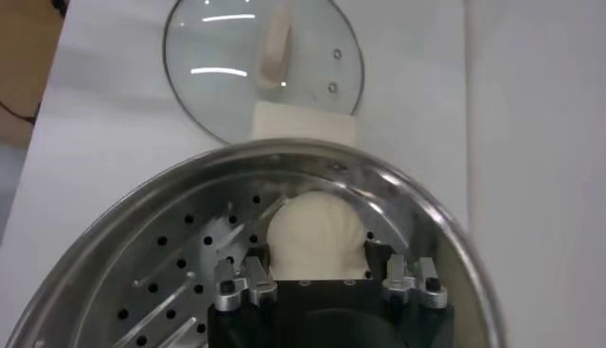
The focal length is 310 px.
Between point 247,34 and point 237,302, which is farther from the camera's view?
point 247,34

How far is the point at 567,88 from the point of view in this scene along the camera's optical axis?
1.323 feet

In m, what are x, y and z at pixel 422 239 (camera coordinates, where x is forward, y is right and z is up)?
(0.251, 0.095, -0.048)

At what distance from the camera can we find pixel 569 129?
39.8 cm

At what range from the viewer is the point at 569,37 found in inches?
16.08

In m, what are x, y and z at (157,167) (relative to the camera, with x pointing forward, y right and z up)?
(0.385, -0.183, 0.015)

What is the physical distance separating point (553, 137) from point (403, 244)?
11.30 inches

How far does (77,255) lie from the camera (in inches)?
6.55

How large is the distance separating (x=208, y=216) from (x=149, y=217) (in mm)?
43

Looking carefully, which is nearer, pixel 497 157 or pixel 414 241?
pixel 414 241

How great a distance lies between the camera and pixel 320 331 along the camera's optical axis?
12.8 cm

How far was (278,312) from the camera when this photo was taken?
14.3 centimetres

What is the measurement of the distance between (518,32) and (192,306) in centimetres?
56.2

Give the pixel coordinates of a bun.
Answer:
[315,234]

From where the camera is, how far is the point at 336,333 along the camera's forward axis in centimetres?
12.6

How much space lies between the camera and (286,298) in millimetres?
153

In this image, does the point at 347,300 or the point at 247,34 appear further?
the point at 247,34

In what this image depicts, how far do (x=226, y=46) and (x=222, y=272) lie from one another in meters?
0.36
